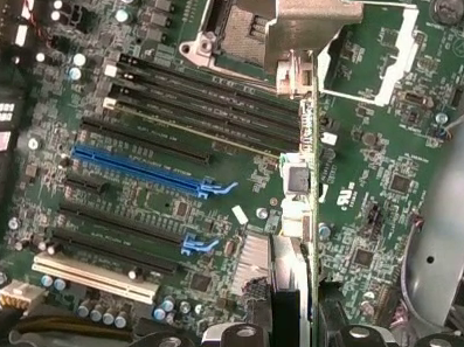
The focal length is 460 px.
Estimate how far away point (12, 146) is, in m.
0.314
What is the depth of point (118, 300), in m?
0.328
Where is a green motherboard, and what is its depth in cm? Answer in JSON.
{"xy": [186, 112], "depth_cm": 31.4}
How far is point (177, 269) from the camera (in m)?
0.327
